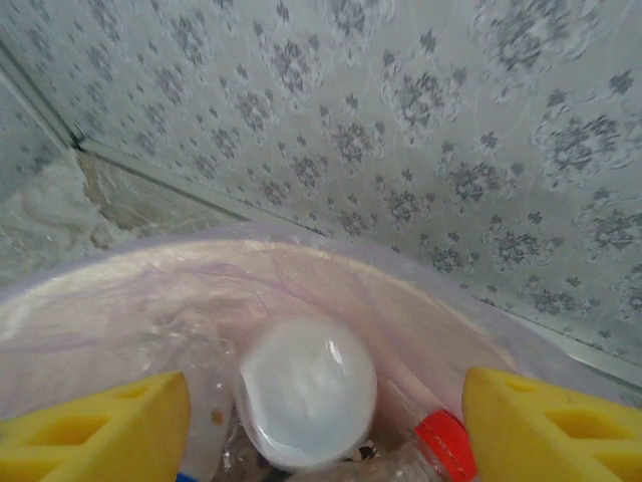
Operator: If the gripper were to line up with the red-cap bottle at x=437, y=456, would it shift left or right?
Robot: right
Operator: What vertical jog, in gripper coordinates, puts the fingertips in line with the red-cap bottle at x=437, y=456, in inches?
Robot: 3.3 in down
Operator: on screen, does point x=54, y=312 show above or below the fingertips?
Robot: above
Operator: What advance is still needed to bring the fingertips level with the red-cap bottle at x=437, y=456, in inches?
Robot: 1.7 in
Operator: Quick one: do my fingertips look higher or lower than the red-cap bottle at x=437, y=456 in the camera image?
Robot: higher
